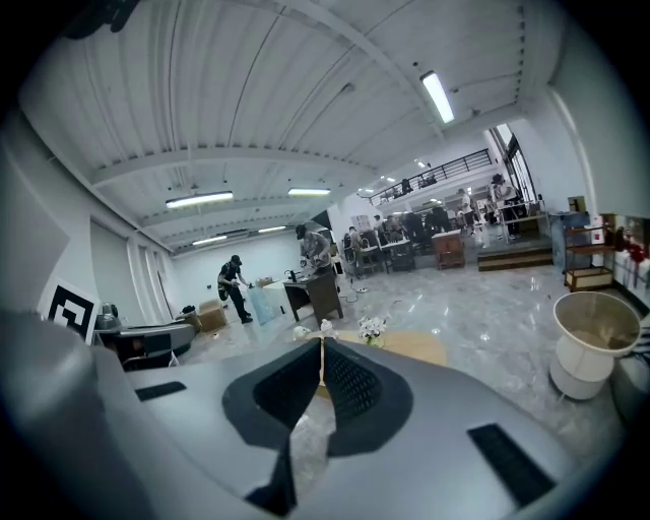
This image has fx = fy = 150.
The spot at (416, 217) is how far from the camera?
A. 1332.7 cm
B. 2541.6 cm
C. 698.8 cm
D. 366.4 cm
D
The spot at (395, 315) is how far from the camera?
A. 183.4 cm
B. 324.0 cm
A
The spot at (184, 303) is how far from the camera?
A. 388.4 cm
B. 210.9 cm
A
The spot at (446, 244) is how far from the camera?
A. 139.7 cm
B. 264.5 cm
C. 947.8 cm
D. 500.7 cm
B
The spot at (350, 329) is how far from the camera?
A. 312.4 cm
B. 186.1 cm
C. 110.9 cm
B
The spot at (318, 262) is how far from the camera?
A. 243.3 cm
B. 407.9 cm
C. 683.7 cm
A
